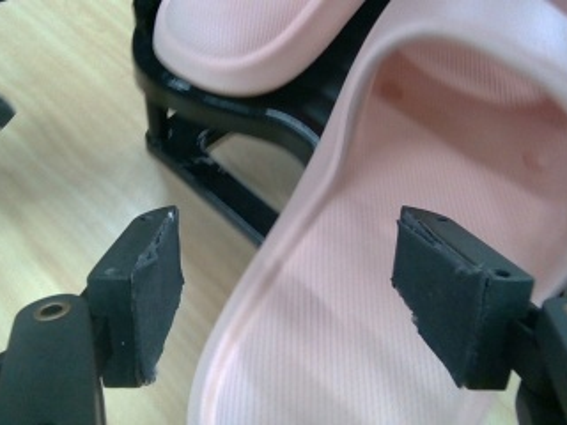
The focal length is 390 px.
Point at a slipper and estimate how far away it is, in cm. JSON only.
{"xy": [238, 46], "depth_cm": 18.1}
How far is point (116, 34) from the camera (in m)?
0.40
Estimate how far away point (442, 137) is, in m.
0.19
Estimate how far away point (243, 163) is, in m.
0.32
